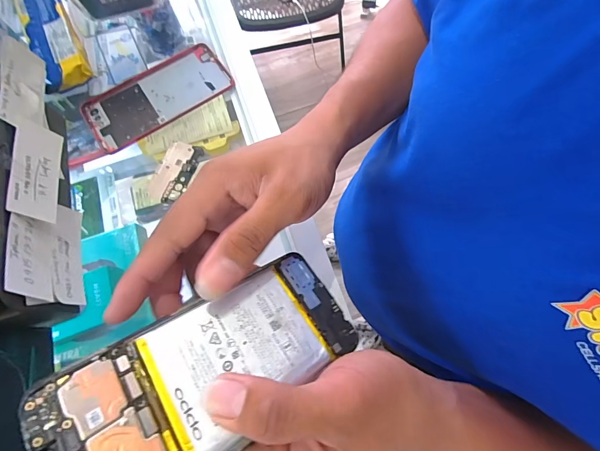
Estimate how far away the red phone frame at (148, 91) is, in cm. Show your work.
Edge pixels: (92, 131), (221, 63)
Physical size ≈ 16.3 cm
Apparent size = √((221 − 92)² + (131 − 63)²) = 146 px
Focal length ≈ 340 px
Distance from the camera = focal length × physical size / apparent size = 340 × 16.3 / 146 = 38.0 cm
